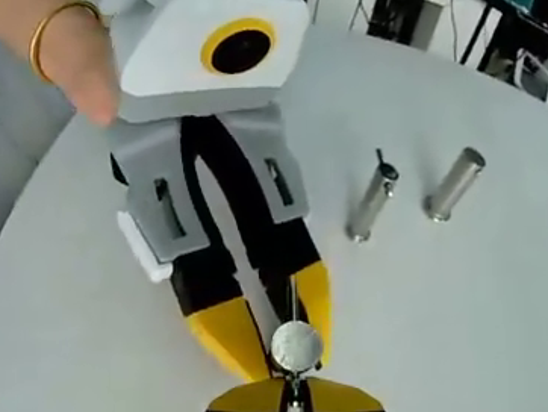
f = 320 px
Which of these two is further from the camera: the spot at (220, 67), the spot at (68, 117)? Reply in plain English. That's the spot at (68, 117).
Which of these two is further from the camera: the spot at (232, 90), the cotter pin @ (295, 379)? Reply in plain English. That's the spot at (232, 90).
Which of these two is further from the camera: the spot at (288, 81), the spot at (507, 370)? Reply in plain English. That's the spot at (288, 81).
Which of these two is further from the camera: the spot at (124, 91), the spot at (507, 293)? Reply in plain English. That's the spot at (507, 293).
